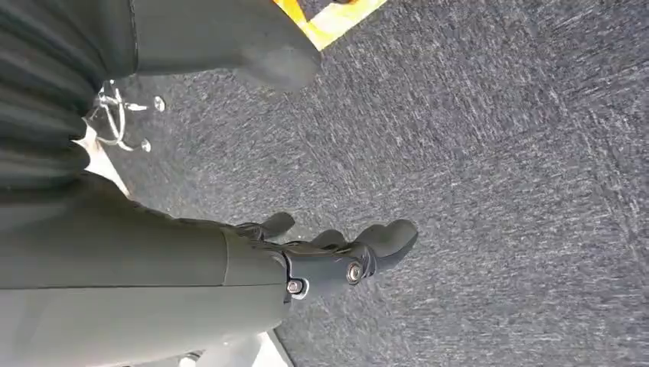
Can you tell me whether the point at x=572, y=271 or the point at x=460, y=326 is closer to the camera?

The point at x=572, y=271

From the camera's point of view, which is nearer: the point at x=426, y=104 or the point at x=477, y=324?

The point at x=426, y=104

Estimate the distance between the camera and the point at x=604, y=213. Roughly is fine.

536 mm

Of the two, the point at x=163, y=189 and the point at x=586, y=116, which is closest to the camera?

The point at x=586, y=116

